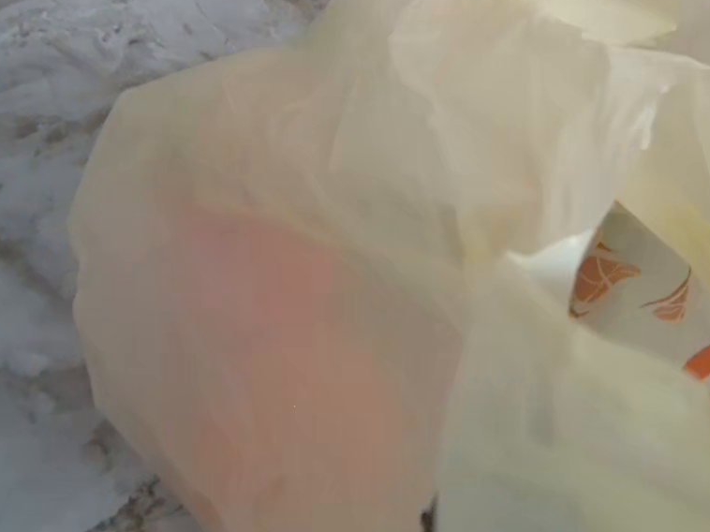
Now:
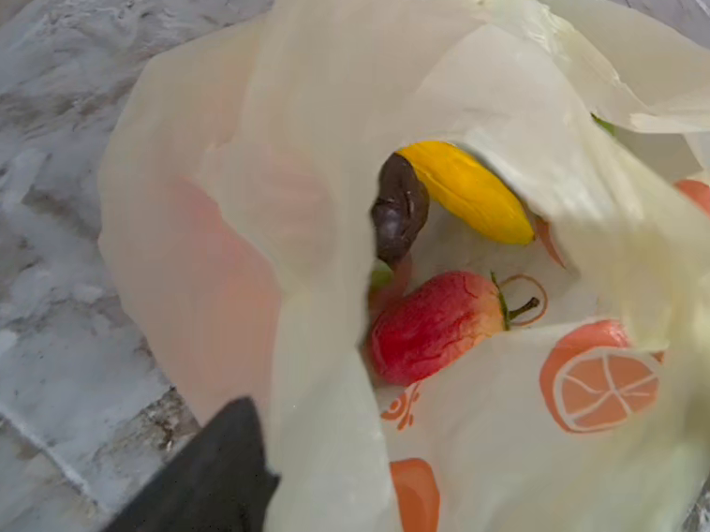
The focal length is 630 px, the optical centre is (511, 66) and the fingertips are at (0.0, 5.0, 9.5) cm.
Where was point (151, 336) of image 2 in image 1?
[127, 420]
